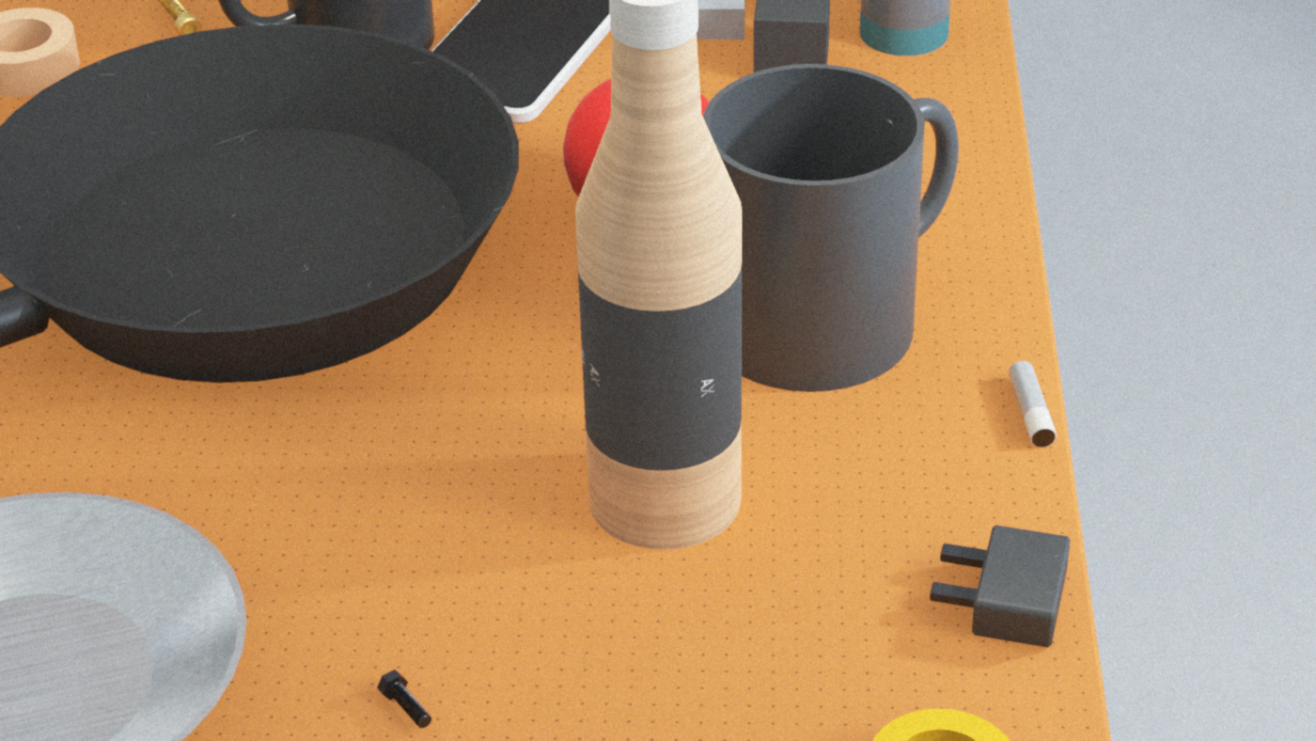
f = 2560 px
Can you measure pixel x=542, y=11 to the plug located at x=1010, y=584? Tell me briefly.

Approximately 47.4 cm.

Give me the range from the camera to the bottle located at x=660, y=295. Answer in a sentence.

That's 90.9 cm.

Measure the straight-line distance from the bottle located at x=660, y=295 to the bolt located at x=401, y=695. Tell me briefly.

Roughly 17.0 cm.

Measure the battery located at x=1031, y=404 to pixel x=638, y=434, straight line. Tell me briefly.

Best guess: 17.9 cm.

